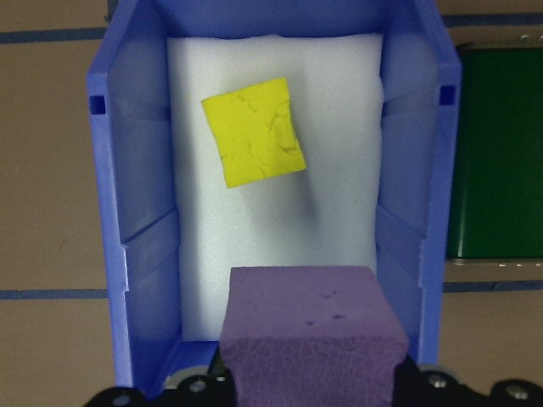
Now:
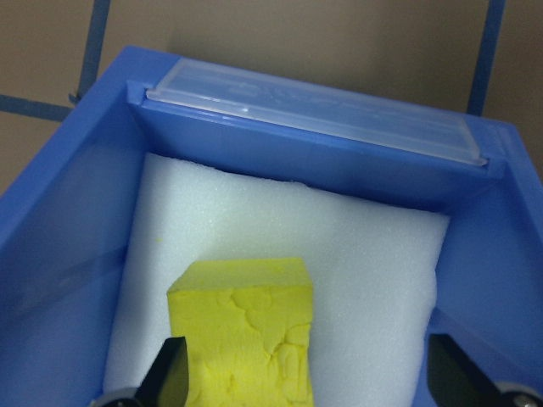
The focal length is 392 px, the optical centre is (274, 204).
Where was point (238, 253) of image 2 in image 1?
hidden
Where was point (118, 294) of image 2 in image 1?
[172, 139]
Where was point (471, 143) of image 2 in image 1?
out of view
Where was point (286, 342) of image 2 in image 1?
[276, 115]
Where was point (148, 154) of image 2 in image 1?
[168, 39]
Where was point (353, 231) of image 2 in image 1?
[317, 60]
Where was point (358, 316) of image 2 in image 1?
[333, 120]
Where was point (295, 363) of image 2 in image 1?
[284, 126]
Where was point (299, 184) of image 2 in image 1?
[274, 35]
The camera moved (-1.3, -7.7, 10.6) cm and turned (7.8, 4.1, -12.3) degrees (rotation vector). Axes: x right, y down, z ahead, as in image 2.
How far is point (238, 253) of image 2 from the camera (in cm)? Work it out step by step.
In image 1: hidden, so can't triangulate
Estimated depth ≈ 21.3 cm
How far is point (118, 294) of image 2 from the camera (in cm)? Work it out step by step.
In image 1: (172, 139)
Lens distortion: small
Corrected for the turn = (172, 139) rotated by (-7.8, -4.1, 12.3) degrees = (154, 169)
Parallax in y = 169 - 294 = -125 px
Pixels from centre = 169 - 204 = -35 px
Depth = (focal length × move down - pixels from centre × move ahead) / parallax = (392 × (-7.7) - (-35) × 10.6) / (-125) = (-3018.4 - (-371)) / (-125) = -2647.4 / (-125) = 21.2 cm
